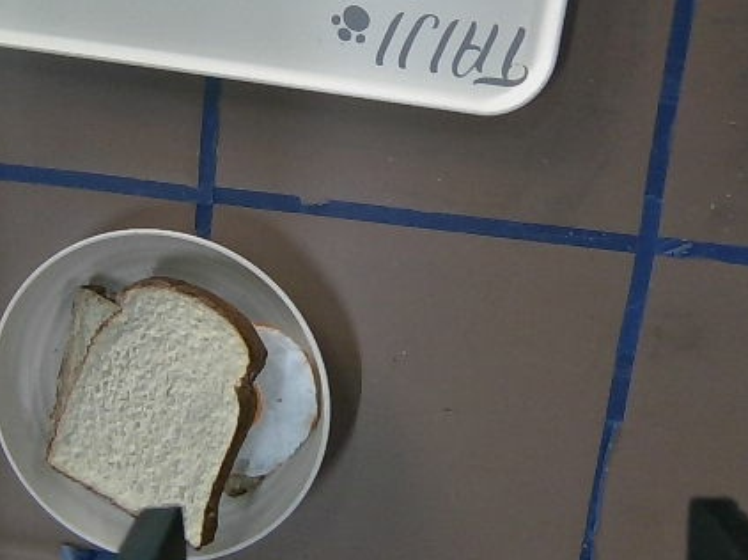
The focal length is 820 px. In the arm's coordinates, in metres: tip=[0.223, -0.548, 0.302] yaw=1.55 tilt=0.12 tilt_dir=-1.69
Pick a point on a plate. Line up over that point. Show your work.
Plate: at (112, 259)
Going straight down, the gripper lands at: (456, 272)
Error right in the picture ~ -0.195 m
Error up in the picture ~ 0.010 m
Picture right, in the arm's axes = (cos(yaw), sin(yaw)) = (cos(1.55), sin(1.55)) = (0.021, 1.000)
Picture up, in the arm's axes = (-sin(yaw), cos(yaw)) = (-1.000, 0.021)
Move = error right * picture right + error up * picture up = -0.195 * (0.021, 1.000) + 0.010 * (-1.000, 0.021) = (-0.014, -0.195) m
New position = tip + move = (0.223, -0.548) + (-0.014, -0.195) = (0.209, -0.743) m
Distance to move = sqrt((-0.014)**2 + (-0.195)**2) = 0.196 m
Already lined up (within 0.02 m)? 0.196 >= 0.02, so no
